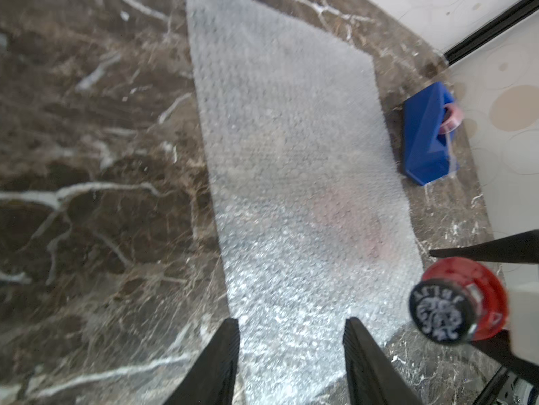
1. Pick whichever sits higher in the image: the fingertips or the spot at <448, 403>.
The fingertips
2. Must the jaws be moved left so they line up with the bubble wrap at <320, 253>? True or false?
False
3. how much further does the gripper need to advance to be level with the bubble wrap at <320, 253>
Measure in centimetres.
14.3 centimetres
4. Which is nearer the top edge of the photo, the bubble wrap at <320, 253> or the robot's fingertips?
The bubble wrap at <320, 253>
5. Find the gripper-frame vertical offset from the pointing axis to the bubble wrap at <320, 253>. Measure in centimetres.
Down 7.7 centimetres
